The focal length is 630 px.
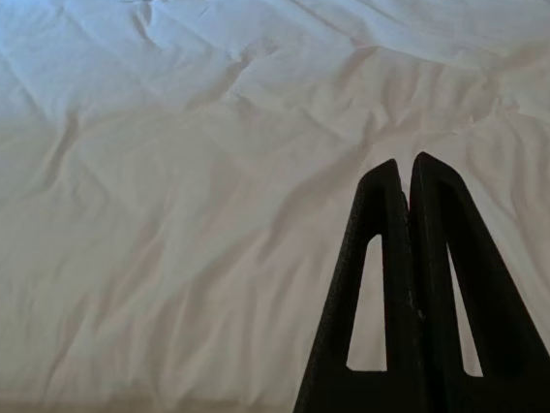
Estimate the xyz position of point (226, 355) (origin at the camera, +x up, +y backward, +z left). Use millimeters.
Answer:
(-111, -472, 35)

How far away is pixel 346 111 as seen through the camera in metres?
0.651

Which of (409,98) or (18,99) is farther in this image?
(18,99)

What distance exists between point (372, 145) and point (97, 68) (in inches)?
13.99

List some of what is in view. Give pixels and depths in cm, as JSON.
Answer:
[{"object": "wrinkled white sheet", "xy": [116, 188], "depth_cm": 59.6}]

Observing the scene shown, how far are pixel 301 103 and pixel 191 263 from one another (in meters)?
0.238

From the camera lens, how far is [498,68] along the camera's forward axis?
687 millimetres

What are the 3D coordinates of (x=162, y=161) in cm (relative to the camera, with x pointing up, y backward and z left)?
(4.4, -61.9, 10.6)

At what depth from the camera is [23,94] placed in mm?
731

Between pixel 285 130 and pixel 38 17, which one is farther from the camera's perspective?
pixel 38 17

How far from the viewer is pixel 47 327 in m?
0.504

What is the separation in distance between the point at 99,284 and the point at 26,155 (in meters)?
0.200

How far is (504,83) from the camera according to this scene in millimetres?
664

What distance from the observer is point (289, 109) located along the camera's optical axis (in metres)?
0.663

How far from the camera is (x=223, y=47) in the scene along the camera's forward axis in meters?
0.772

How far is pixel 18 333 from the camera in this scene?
0.506m

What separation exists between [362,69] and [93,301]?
390 mm

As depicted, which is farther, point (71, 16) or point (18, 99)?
point (71, 16)
